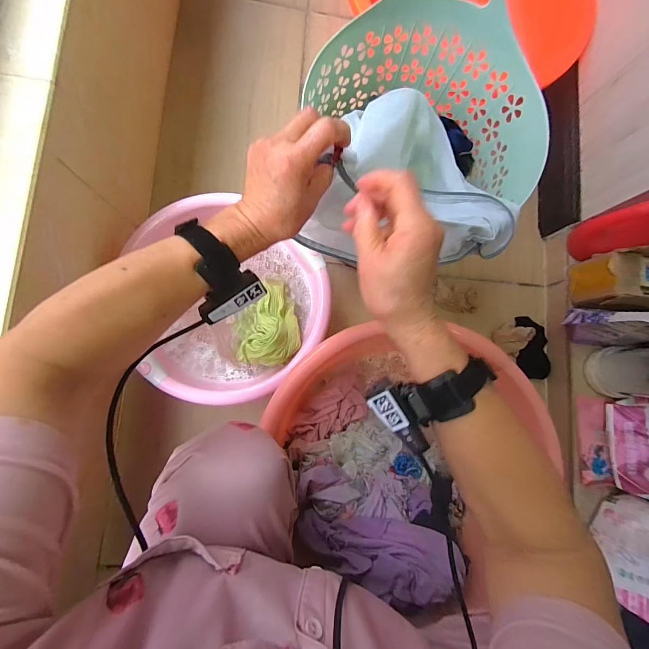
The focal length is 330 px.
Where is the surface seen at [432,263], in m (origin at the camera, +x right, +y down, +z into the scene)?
(0.084, -0.048, 0.257)

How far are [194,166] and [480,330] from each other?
72.1 cm

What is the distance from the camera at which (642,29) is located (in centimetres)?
59.3

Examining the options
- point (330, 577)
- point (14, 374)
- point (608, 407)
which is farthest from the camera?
point (608, 407)

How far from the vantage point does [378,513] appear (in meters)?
0.52

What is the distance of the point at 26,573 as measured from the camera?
0.544 ft

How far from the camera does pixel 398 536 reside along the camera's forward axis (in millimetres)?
490

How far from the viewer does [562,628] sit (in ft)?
0.65

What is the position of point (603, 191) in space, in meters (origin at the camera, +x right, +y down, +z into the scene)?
(0.538, -0.257, 0.636)

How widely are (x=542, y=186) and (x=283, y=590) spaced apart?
91.4cm

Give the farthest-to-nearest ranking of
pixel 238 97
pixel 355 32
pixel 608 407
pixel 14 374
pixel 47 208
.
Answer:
pixel 238 97 > pixel 608 407 > pixel 355 32 > pixel 47 208 > pixel 14 374

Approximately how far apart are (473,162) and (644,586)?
787 millimetres

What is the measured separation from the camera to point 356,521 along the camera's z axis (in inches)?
20.10

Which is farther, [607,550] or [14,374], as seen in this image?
[607,550]

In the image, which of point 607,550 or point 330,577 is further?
point 607,550

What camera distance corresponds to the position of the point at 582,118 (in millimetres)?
700

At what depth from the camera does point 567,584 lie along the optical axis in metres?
0.23

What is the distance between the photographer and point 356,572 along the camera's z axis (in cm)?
46.1

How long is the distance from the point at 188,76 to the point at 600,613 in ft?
3.23

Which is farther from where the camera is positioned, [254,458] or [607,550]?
[607,550]

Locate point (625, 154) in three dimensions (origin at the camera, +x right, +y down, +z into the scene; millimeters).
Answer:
(546, -308, 598)

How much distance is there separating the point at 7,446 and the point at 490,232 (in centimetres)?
46.8

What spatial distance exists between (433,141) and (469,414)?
0.42 metres
